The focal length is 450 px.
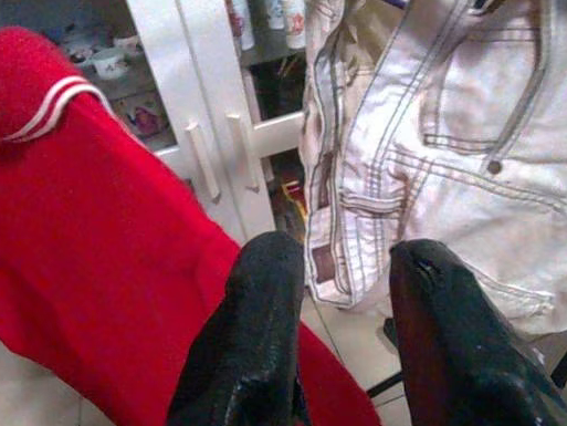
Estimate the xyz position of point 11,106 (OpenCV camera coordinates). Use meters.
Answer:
(-0.115, -0.045, 0.198)

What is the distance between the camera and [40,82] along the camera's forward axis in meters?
0.196

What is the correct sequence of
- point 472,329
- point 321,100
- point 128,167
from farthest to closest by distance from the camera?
point 321,100
point 128,167
point 472,329

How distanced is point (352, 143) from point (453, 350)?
283 mm

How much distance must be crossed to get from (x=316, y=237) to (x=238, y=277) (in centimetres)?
36.3

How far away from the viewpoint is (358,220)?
0.364 metres

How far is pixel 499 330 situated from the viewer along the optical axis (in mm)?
63

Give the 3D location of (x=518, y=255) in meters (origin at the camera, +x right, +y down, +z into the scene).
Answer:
(0.173, 0.031, 0.320)

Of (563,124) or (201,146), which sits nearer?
(563,124)

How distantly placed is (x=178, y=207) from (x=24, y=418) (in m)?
0.968

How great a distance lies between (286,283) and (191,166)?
727mm

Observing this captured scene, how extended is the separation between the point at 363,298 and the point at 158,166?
24.8 centimetres

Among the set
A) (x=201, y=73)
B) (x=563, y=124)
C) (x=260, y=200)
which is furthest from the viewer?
(x=260, y=200)

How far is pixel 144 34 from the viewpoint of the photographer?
63.1cm

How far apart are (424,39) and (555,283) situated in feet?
0.671

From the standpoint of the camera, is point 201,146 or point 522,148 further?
point 201,146

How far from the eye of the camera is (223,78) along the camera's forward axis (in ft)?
2.310

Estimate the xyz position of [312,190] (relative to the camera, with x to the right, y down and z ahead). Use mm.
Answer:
(28, -21, 424)

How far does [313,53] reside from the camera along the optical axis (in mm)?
370

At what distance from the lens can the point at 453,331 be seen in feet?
0.211

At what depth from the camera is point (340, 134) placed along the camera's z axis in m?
0.371

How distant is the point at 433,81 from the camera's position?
0.303 m

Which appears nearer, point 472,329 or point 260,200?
point 472,329
